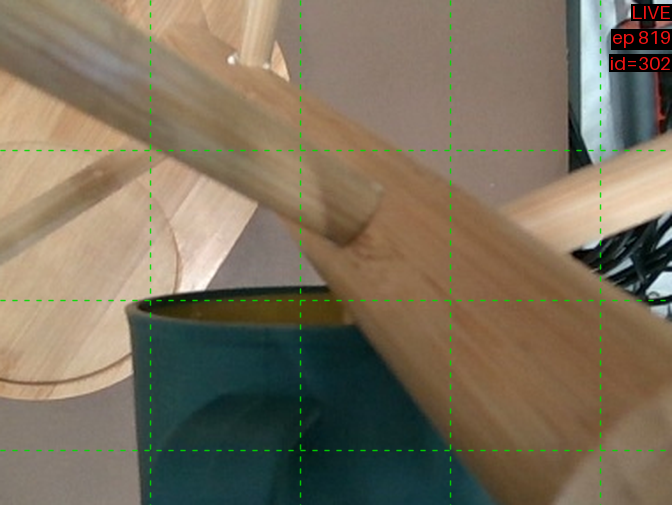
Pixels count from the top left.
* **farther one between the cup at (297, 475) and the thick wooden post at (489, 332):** The cup
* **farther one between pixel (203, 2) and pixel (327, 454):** Pixel (203, 2)
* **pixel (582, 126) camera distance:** 0.400 m
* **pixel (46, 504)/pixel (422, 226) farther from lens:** Pixel (46, 504)
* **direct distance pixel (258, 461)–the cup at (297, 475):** 0.010 m
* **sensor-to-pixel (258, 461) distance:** 0.093 m
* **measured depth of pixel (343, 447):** 0.100 m
